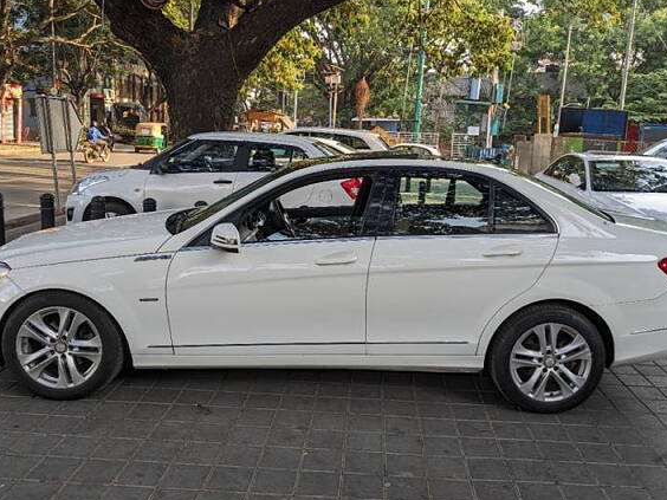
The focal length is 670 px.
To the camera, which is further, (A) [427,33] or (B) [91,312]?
(A) [427,33]

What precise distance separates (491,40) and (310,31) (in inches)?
177

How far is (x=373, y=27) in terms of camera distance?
33821 mm

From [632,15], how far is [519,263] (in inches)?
1211

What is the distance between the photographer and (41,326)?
4060mm

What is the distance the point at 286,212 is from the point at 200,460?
1.98 metres

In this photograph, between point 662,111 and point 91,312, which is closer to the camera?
point 91,312

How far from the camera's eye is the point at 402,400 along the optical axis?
4.25 m

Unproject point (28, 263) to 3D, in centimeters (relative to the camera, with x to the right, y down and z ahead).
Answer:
(-182, 8, 405)

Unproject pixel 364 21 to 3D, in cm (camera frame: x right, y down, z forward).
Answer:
(80, -584, 1694)

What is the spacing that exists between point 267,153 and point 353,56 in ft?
97.1

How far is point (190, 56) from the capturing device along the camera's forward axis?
401 inches

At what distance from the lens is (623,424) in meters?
3.98

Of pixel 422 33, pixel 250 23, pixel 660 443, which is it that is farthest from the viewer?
pixel 422 33

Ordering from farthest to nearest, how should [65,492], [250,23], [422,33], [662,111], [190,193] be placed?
1. [662,111]
2. [422,33]
3. [250,23]
4. [190,193]
5. [65,492]

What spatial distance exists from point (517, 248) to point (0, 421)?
315 centimetres

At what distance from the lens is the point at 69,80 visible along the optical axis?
39.3 metres

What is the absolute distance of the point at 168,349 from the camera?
4.08 metres

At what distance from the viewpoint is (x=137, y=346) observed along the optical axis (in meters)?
4.09

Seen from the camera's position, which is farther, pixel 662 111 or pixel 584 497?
pixel 662 111

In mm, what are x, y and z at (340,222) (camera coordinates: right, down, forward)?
(42, -173, 4225)

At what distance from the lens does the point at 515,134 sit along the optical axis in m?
43.5

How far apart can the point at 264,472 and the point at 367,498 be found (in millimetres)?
550
